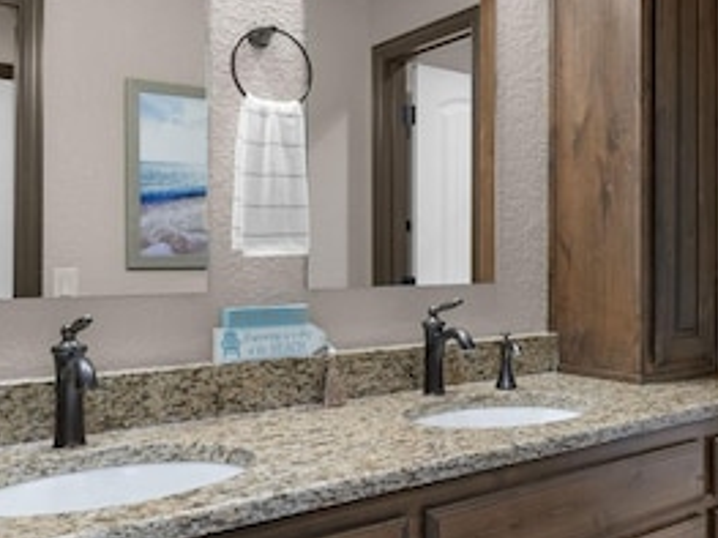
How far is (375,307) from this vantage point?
1.97m

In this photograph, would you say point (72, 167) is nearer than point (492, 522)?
No

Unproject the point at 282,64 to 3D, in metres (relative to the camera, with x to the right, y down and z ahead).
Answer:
(-0.15, -0.44, 1.83)

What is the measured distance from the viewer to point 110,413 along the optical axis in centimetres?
160

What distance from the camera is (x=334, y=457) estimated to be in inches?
52.2

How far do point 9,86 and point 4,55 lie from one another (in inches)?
2.1

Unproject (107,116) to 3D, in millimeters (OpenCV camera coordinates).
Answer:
(-457, -289, 1663)

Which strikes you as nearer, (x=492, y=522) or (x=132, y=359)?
(x=492, y=522)

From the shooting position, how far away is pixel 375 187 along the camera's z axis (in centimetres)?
196

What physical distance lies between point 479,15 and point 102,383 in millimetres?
1245

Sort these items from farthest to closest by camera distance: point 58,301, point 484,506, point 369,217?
1. point 369,217
2. point 58,301
3. point 484,506

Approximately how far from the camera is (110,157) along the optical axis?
1.66 m

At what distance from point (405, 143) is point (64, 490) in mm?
1035

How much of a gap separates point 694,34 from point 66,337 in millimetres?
1593

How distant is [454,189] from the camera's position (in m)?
2.07

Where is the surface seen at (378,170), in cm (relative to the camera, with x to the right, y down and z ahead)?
(5, -23, 196)

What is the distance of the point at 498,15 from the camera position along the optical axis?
7.01 ft

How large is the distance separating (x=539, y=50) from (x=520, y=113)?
190 millimetres

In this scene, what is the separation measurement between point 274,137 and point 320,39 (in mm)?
251

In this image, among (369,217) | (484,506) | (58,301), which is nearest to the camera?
(484,506)

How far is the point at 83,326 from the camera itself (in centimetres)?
153

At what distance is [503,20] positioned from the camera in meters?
2.15

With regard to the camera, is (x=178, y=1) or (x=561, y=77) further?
(x=561, y=77)
